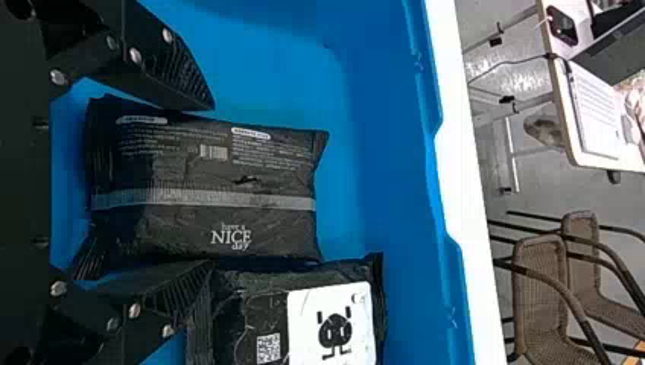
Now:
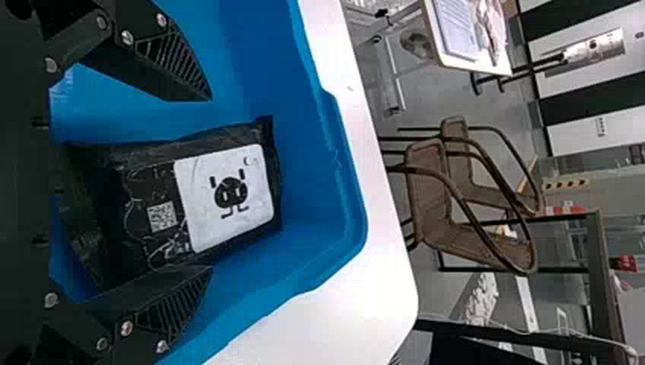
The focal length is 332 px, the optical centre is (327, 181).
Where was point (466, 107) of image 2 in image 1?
[596, 198]
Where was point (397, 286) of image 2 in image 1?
out of view
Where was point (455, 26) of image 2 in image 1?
[597, 121]
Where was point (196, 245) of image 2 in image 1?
out of view
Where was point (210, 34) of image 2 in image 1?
[341, 154]
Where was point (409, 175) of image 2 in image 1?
[517, 275]
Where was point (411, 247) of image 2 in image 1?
[508, 359]
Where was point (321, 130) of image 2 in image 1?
[438, 277]
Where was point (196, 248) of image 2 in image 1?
out of view
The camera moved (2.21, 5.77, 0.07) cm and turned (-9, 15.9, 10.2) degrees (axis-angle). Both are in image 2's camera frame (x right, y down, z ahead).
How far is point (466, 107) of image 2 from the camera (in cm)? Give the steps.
Same point in image 1: (596, 198)
Lens distortion: small
Corrected for the turn = (596, 198) rotated by (9, -15.9, -10.2) degrees = (466, 113)
Disparity in y = 113 - 107 = 6 px, too small to triangulate
Depth by eye: about 353.5 cm
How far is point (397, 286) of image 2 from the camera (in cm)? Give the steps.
Same point in image 1: out of view, so can't triangulate
Depth by eye: about 42.7 cm
